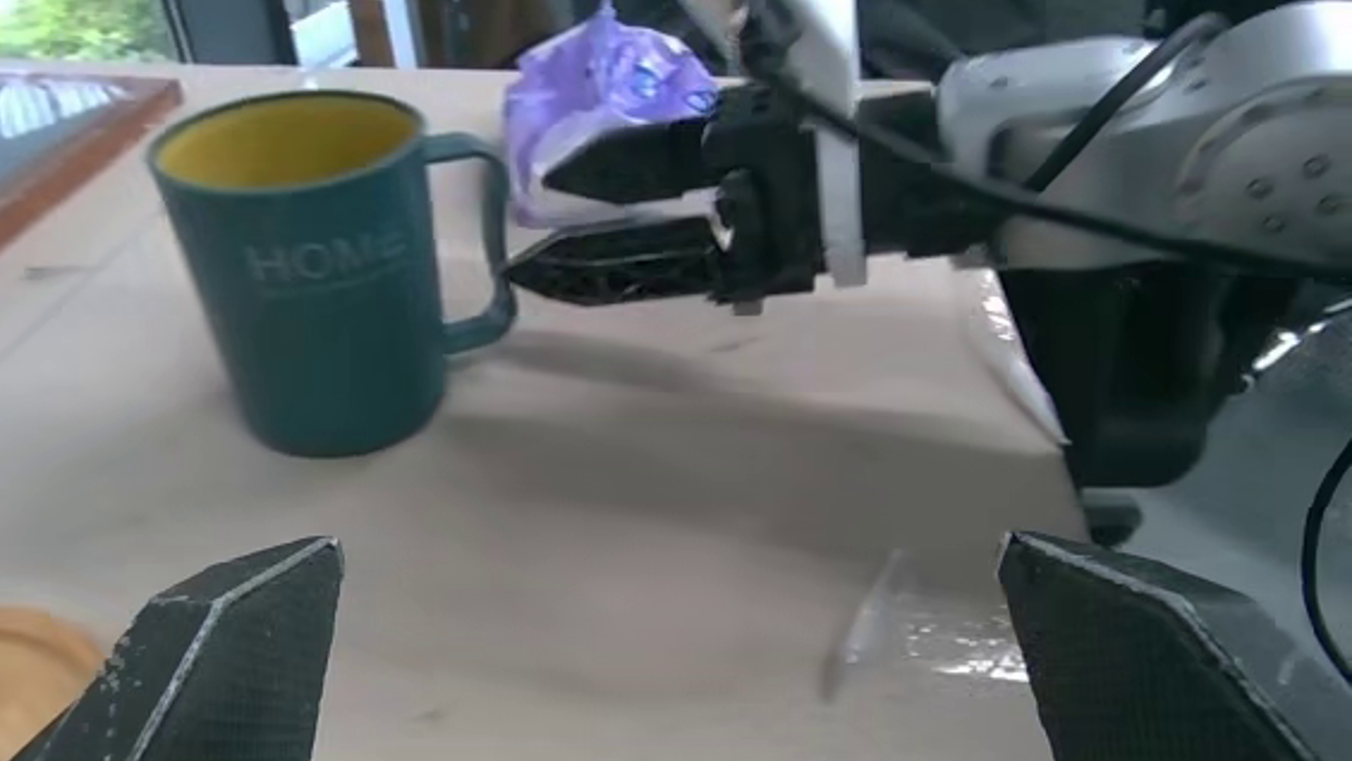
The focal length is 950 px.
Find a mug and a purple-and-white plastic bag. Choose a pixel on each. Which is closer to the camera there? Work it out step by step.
Mug: at (295, 195), depth ≈ 24.4 cm
Purple-and-white plastic bag: at (599, 77), depth ≈ 38.8 cm
Compare the depths: 24.4 < 38.8
Answer: mug
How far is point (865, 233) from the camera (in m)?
0.270
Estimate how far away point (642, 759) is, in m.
0.224
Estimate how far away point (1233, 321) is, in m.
0.264
